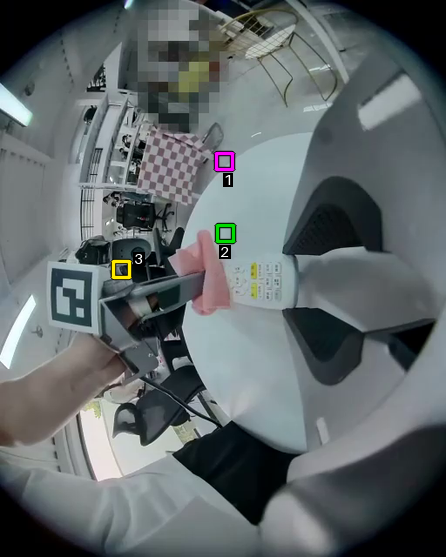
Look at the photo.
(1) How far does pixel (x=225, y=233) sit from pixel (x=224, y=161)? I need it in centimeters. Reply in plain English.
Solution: The distance is about 141.0 centimeters.
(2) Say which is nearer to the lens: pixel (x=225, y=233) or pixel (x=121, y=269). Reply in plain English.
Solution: Pretty sure it's pixel (x=121, y=269).
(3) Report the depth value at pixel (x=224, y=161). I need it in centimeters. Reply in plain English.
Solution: Somewhere near 106.6 centimeters.
